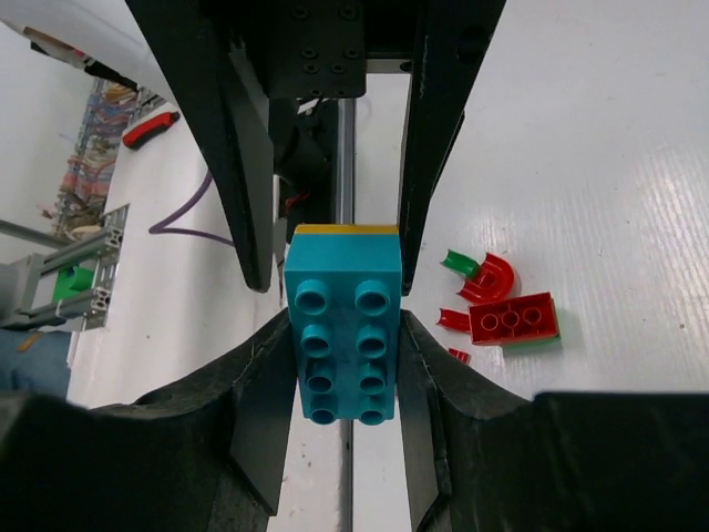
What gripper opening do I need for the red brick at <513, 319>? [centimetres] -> I'd put it at 3.4 centimetres.
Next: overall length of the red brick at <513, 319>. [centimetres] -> It measures roughly 6.4 centimetres.
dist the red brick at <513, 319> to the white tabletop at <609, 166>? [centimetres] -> Estimated: 15.9 centimetres.
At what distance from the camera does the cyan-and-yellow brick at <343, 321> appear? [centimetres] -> It's roughly 12.4 centimetres from the lens.
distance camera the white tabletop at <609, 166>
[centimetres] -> I'd estimate 36.5 centimetres.
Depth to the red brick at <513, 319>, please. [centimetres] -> Depth: 33.4 centimetres.
